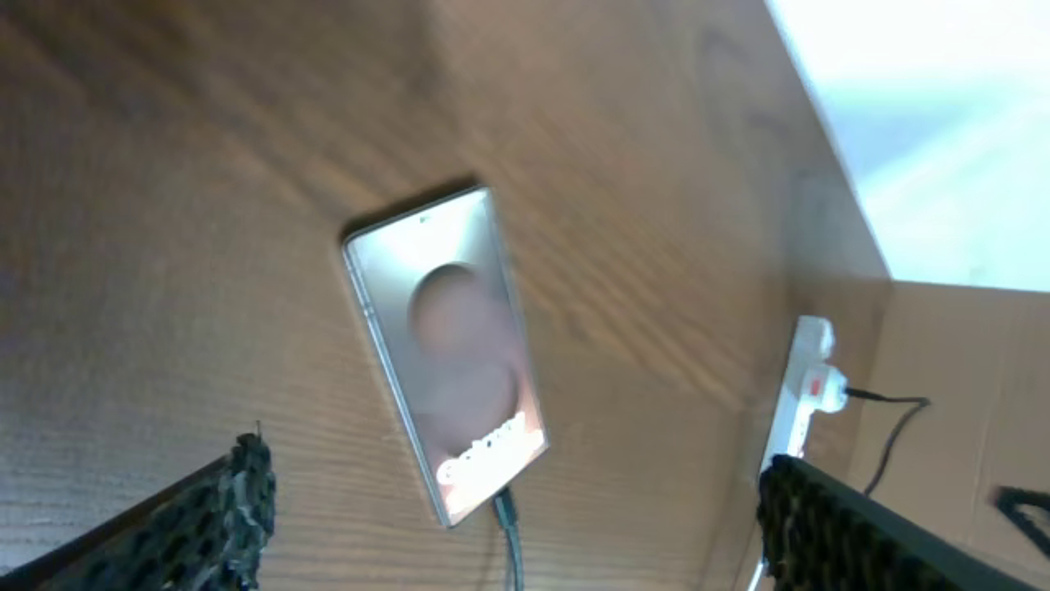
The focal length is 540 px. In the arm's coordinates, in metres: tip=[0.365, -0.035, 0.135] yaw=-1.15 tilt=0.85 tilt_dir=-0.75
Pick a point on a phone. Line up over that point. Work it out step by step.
Phone: pixel (424, 256)
Spot straight below the gripper: (236, 340)
Error right in the image ≈ 0.077 m
Error up in the image ≈ 0.028 m
Image right, in the arm's axes = (cos(yaw), sin(yaw)) = (cos(-1.15), sin(-1.15)) = (0.408, -0.913)
Image up, in the arm's axes = (-sin(yaw), cos(yaw)) = (0.913, 0.408)
Move = error right × image right + error up × image up = 0.077 × (0.408, -0.913) + 0.028 × (0.913, 0.408) = (0.057, -0.059) m
New position = tip + move = (0.365, -0.035) + (0.057, -0.059) = (0.422, -0.094) m
Length of the move = √(0.057² + (-0.059)²) = 0.082 m
Lined up before the move (within 0.02 m)? 0.082 ≥ 0.02, so no
